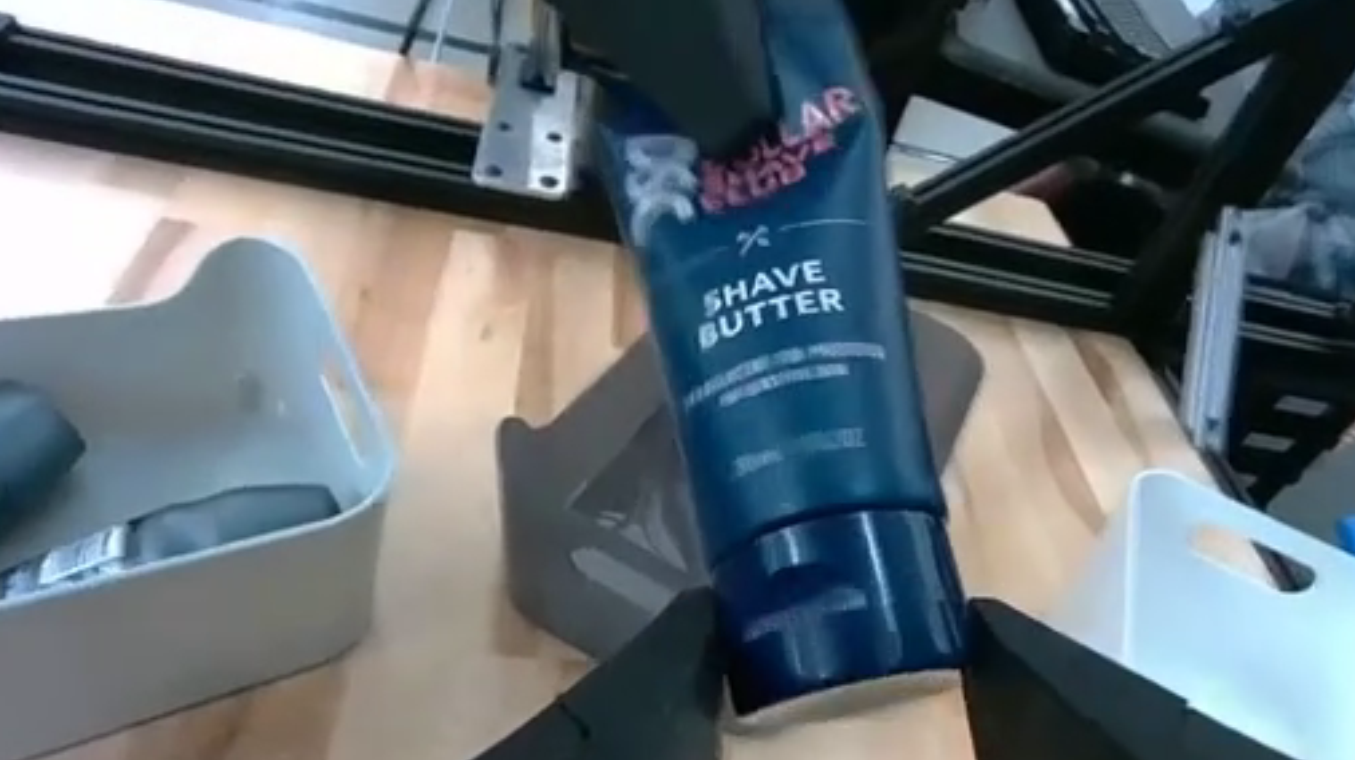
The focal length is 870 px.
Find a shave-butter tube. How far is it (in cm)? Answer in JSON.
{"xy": [761, 226], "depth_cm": 11.1}
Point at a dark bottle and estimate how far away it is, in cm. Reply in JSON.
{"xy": [196, 525], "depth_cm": 26.1}
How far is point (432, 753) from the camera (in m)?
0.28
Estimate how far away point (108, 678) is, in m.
0.24
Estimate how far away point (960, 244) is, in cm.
58.7
